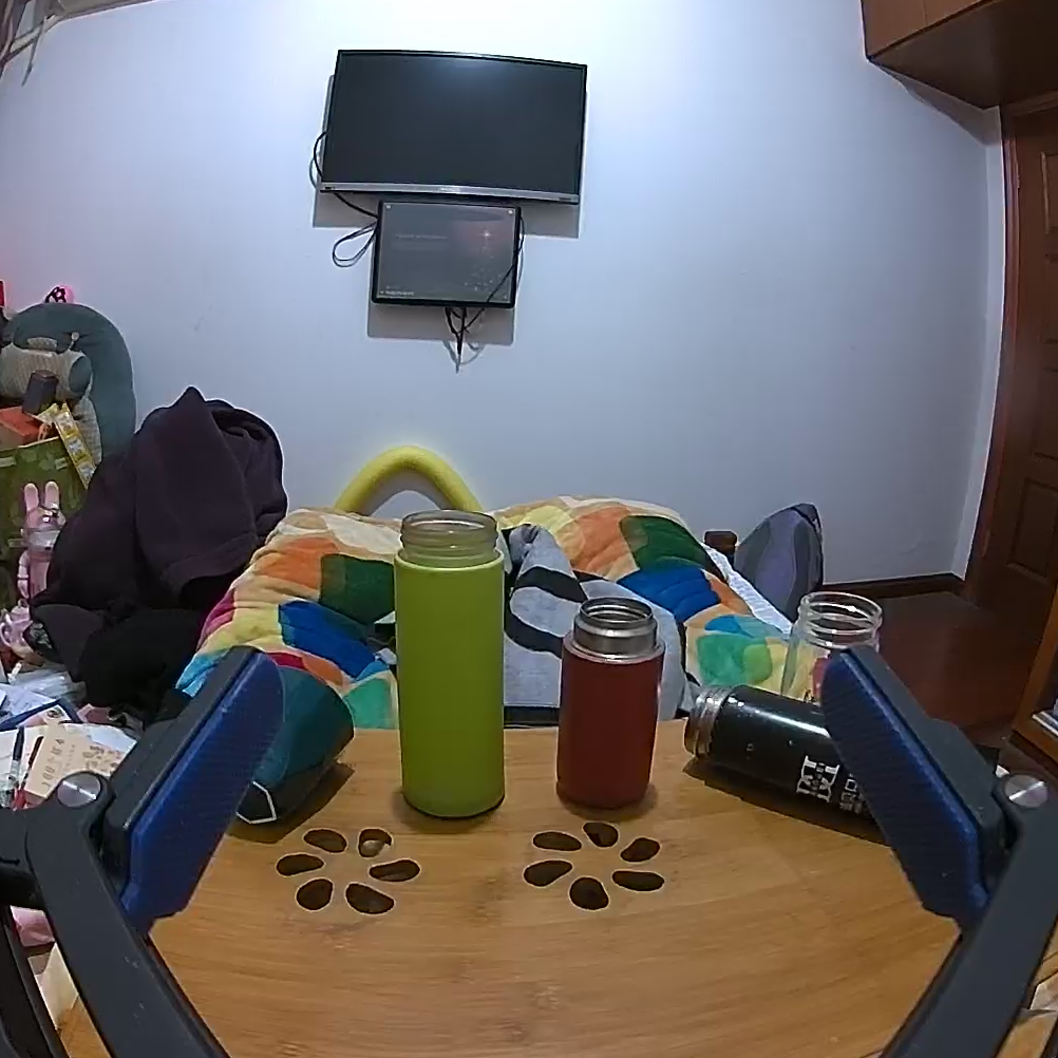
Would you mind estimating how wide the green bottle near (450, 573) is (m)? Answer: 0.059 metres
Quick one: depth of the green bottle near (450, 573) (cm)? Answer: 33.0 centimetres
